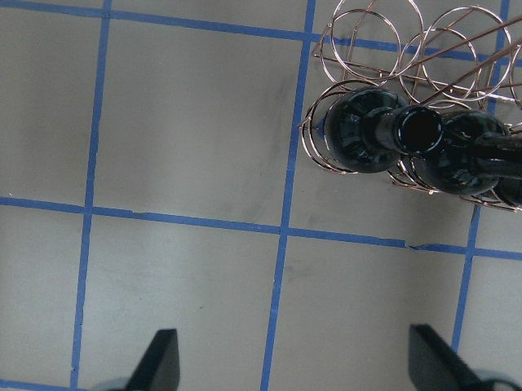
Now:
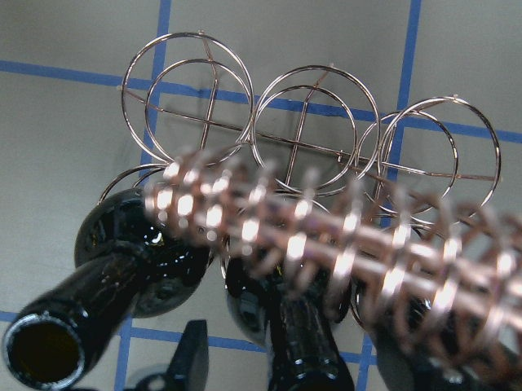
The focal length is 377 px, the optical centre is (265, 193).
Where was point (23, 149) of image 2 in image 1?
[204, 89]
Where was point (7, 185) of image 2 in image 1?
[192, 117]
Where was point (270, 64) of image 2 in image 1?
[396, 17]
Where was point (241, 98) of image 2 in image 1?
[374, 45]
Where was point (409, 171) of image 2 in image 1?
[505, 100]
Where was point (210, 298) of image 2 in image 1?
[349, 204]
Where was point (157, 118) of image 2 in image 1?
[308, 62]
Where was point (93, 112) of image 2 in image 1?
[258, 59]
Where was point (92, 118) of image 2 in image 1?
[258, 63]
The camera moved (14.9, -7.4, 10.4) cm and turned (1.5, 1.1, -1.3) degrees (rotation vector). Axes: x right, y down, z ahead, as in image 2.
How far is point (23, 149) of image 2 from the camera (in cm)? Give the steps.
In image 1: (204, 89)
Lens distortion: small
Corrected for the turn = (204, 89) rotated by (-1.5, -1.1, 1.3) degrees = (199, 98)
Parallax in x = 199 - 23 = 176 px
Pixels from centre = 199 - 265 = -66 px
Depth = (focal length * move right - pixels from centre * move ahead) / parallax = (377 * 14.9 - (-66) * 10.4) / 176 = (5617.3 - (-686.4)) / 176 = 6303.7 / 176 = 35.8 cm
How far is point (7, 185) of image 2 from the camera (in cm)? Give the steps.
In image 1: (192, 117)
Lens distortion: small
Corrected for the turn = (192, 117) rotated by (-1.5, -1.1, 1.3) degrees = (186, 125)
Parallax in x = 186 - 7 = 179 px
Pixels from centre = 186 - 265 = -79 px
Depth = (focal length * move right - pixels from centre * move ahead) / parallax = (377 * 14.9 - (-79) * 10.4) / 179 = (5617.3 - (-821.6)) / 179 = 6438.9 / 179 = 36.0 cm
